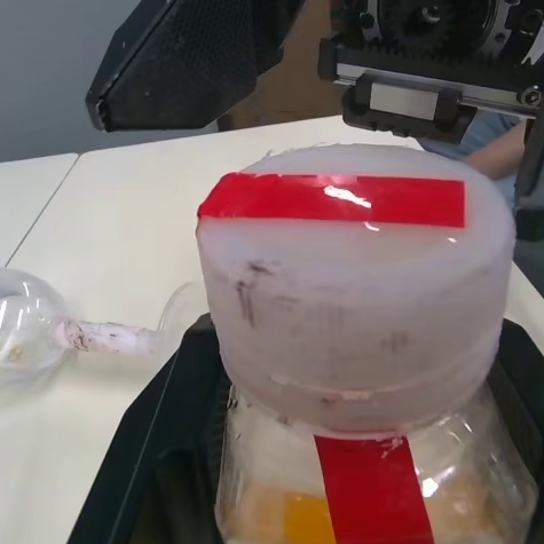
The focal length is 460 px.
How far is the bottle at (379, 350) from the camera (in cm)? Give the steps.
Real span ~ 3.9 cm
Endpoints: (223, 361), (497, 342)
Apparent span = sqrt((497 - 223)**2 + (361 - 342)**2) = 275 px
Distance = focal length * real span / apparent span = 460 * 3.9 / 275 = 6.5 cm
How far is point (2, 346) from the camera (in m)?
0.24
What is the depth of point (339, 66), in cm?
12.4
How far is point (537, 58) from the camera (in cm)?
11.0
